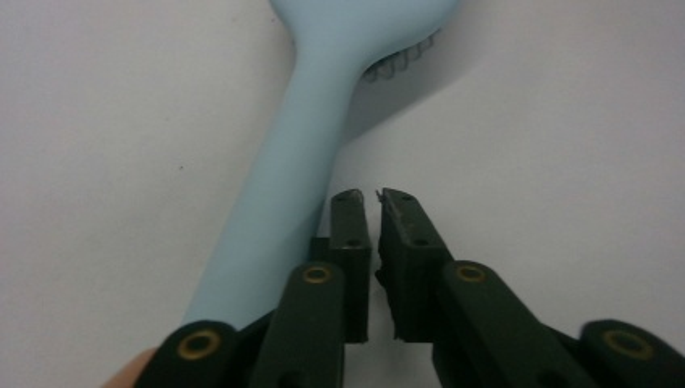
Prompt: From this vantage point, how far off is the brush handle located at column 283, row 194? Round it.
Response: 10 cm

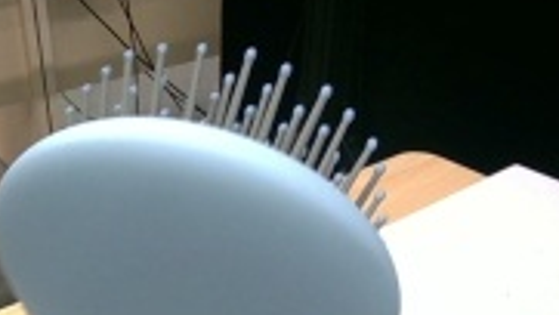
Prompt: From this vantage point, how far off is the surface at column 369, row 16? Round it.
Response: 145 cm

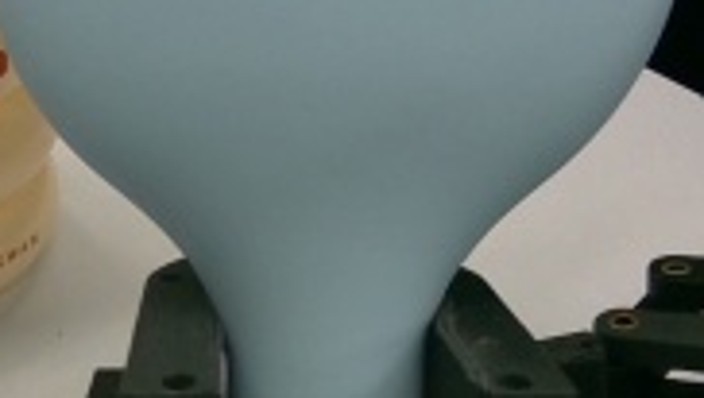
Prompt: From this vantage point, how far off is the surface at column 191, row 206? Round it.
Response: 9 cm

